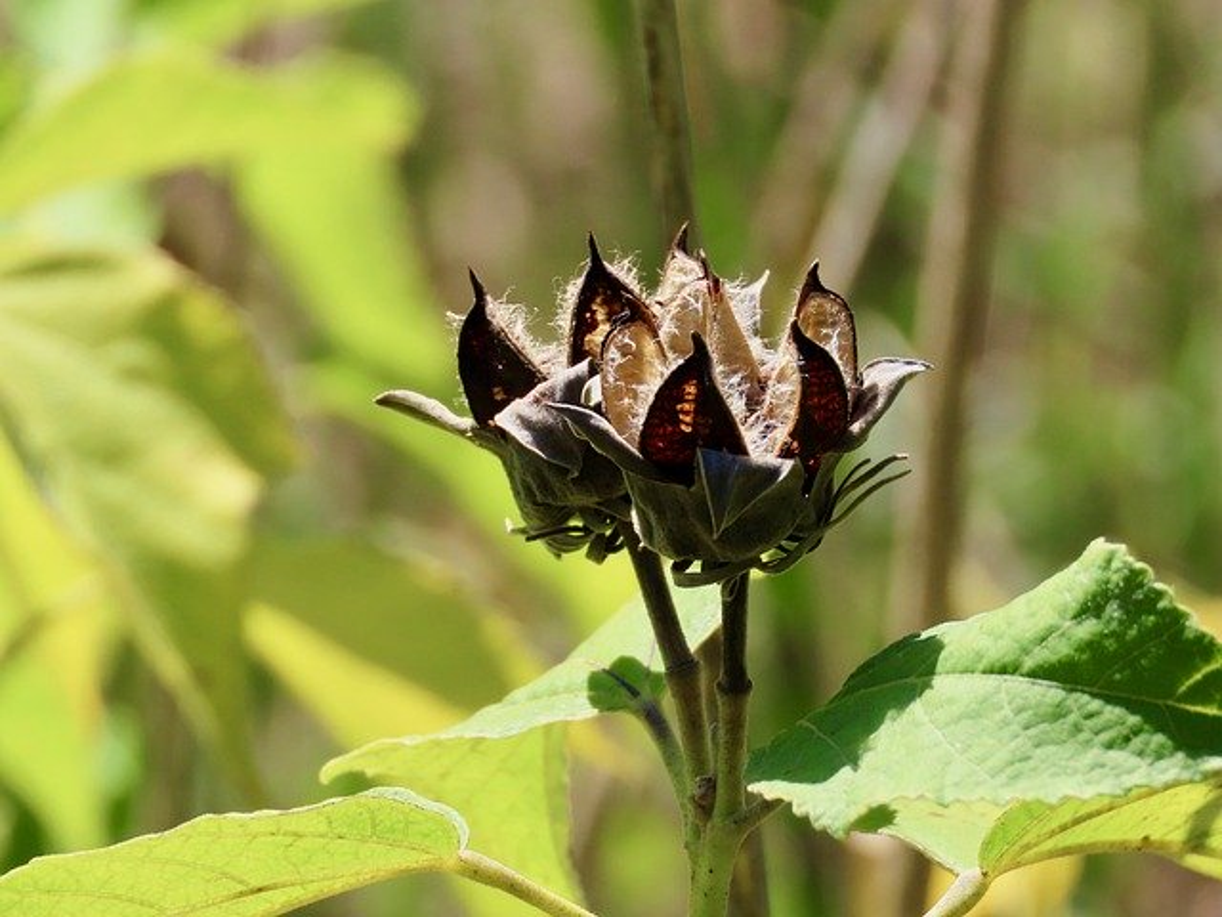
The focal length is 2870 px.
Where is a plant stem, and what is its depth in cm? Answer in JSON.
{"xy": [673, 656], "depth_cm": 34.0}
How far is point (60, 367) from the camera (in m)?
0.494
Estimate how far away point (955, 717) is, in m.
0.314
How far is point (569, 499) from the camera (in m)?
0.331
